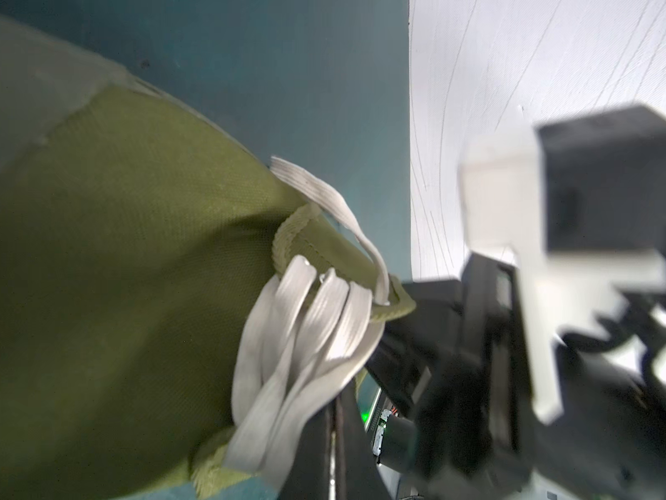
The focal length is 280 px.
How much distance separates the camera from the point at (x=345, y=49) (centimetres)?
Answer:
22.0
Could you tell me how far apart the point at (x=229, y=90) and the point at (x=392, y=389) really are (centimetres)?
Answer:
15.8
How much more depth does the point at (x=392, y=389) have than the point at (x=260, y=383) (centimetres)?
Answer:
4.4
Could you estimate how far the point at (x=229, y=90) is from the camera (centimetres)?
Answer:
12.9
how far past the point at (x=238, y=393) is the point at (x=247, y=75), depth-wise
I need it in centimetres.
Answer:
4.0
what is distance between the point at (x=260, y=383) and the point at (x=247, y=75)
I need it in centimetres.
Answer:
13.3
